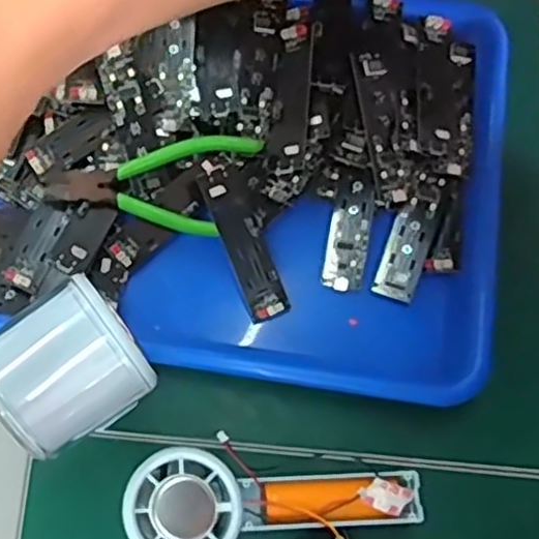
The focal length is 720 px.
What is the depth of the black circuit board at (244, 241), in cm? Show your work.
Edges: (210, 160), (273, 318)
Actual span across the line of sight ≈ 9.8 cm
Span in pixels = √((273 − 210)² + (318 − 160)²) = 170 px
Distance from the camera = focal length × actual span ÷ span in pixels = 720 × 9.8 ÷ 170 = 41.5 cm
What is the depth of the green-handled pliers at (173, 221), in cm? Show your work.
Edges: (43, 192), (263, 145)
Actual span across the line of sight ≈ 13.1 cm
Span in pixels = √((263 − 43)² + (192 − 145)²) = 225 px
Distance from the camera = focal length × actual span ÷ span in pixels = 720 × 13.1 ÷ 225 = 41.9 cm
